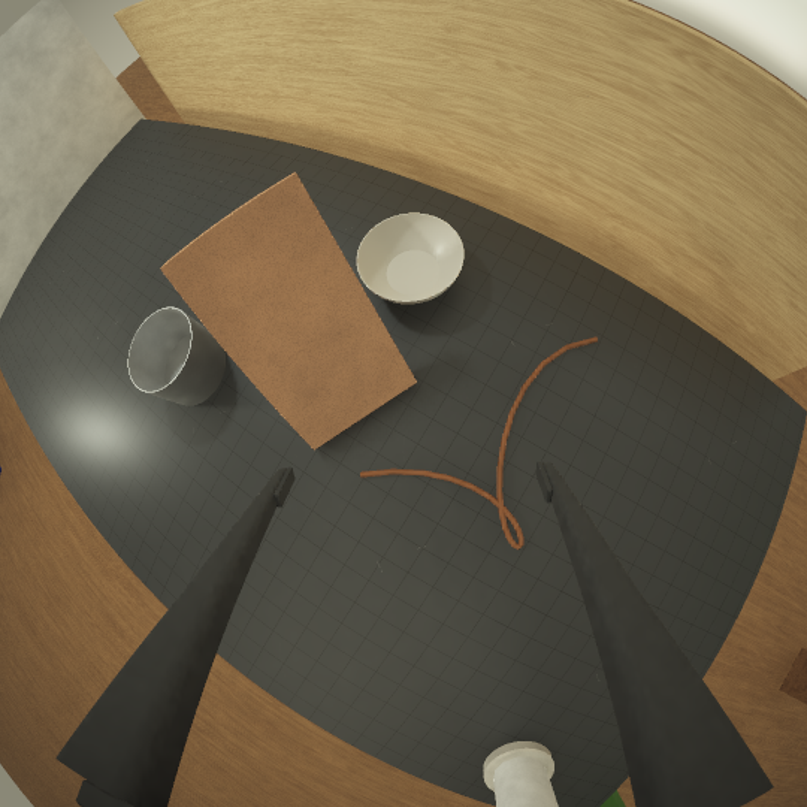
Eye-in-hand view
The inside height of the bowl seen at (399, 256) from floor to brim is 4.2cm.
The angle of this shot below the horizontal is 76°.
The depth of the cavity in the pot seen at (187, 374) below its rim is 7.9cm.
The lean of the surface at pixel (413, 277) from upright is 90°.
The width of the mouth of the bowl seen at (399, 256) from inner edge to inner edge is 12.6cm.
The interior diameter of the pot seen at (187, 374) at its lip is 10.9cm.
